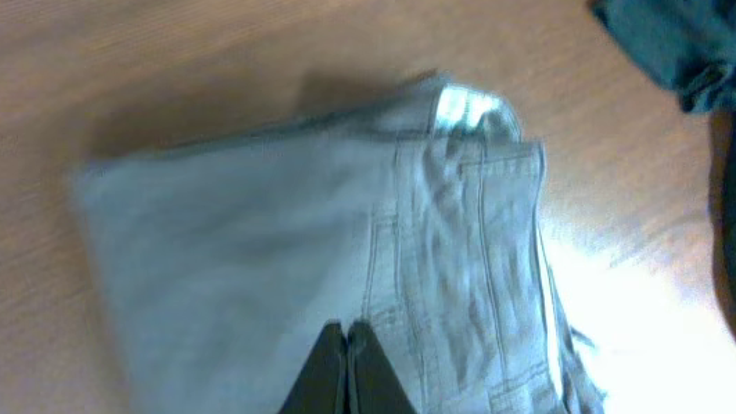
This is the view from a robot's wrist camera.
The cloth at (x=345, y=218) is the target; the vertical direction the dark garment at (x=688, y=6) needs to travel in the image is down.
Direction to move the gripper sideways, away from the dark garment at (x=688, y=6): left.
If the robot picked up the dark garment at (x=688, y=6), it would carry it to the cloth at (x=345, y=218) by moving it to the left in the frame.
